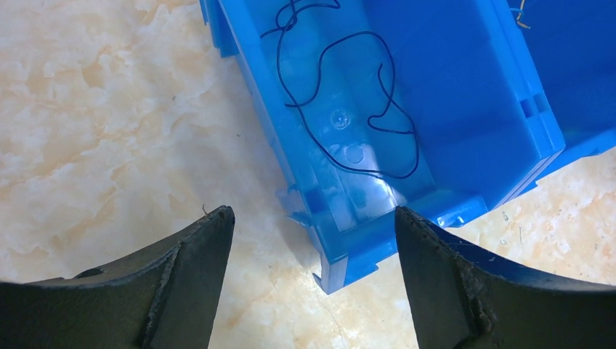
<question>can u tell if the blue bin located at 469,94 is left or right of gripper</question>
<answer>I'd say right.</answer>
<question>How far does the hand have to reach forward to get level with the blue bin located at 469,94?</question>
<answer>Estimated 3.9 in.</answer>
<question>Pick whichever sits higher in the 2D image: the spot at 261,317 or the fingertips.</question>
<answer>In the 2D image, the fingertips appear higher than the spot at 261,317.</answer>
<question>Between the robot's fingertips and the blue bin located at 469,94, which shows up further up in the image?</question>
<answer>The blue bin located at 469,94 is further up in the image.</answer>
